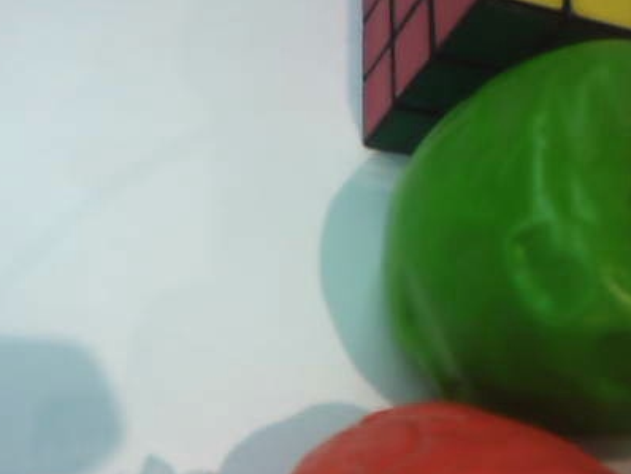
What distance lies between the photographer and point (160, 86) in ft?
0.580

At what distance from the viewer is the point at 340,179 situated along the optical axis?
184mm

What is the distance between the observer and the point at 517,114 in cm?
12.7

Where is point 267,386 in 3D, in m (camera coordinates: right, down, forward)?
(-0.011, 0.033, 0.157)

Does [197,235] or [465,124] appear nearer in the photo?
[465,124]

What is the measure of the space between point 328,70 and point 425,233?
0.260 feet

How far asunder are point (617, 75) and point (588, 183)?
2.3 cm

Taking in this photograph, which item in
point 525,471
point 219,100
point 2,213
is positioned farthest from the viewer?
point 219,100

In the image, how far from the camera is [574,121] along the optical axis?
0.405ft

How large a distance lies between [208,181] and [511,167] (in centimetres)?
7.6

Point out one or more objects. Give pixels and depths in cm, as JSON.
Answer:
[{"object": "apple", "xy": [579, 237], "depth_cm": 11.5}]

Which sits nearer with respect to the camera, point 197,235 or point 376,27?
point 197,235

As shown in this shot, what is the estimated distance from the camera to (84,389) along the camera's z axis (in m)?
0.144

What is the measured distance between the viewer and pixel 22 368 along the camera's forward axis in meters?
0.141

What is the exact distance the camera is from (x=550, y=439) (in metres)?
0.109

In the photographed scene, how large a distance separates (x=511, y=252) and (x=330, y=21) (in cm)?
10.8

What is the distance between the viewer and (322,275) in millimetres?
172

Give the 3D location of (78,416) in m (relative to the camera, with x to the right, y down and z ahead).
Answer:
(-0.048, 0.036, 0.141)
